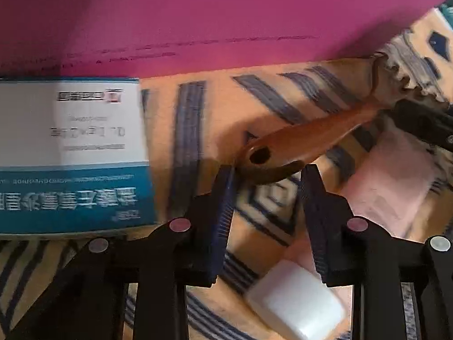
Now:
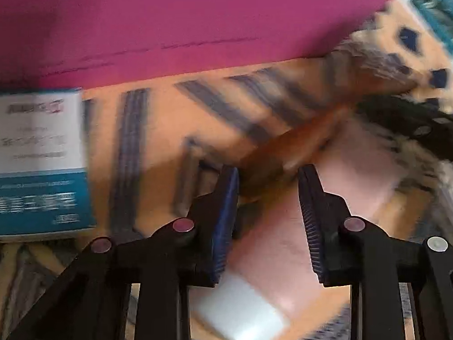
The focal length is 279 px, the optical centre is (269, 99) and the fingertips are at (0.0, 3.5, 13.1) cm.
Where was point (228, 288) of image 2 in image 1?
[294, 282]
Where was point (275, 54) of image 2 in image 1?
[323, 54]
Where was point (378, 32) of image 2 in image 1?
[412, 36]
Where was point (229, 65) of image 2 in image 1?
[282, 62]
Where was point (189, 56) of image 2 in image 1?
[243, 52]
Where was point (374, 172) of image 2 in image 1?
[412, 172]
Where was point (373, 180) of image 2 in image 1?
[412, 179]
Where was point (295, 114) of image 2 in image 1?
[344, 112]
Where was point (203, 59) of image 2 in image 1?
[261, 54]
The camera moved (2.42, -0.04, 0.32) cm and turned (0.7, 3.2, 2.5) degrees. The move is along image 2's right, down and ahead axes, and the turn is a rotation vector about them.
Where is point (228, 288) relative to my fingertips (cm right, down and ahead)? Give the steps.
In image 1: (294, 282)
Lens distortion: too large to triangulate
Depth by eye ≈ 9.0 cm
Right of the camera ≈ -1.6 cm
Down from the camera ≈ 7.4 cm
Offset = (right, down, depth) - fingertips = (-1.6, 7.4, 9.0) - (0.0, 3.5, 13.1) = (-1.6, 3.9, -4.1) cm
Between the fingers? no
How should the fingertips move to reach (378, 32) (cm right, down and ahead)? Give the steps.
In image 1: (412, 36)
Lens distortion: too large to triangulate
Depth by eye ≈ 31.5 cm
Right of the camera ≈ 13.2 cm
Down from the camera ≈ -8.2 cm
Offset = (right, down, depth) - fingertips = (13.2, -8.2, 31.5) - (0.0, 3.5, 13.1) = (13.2, -11.7, 18.4) cm
Between the fingers? no
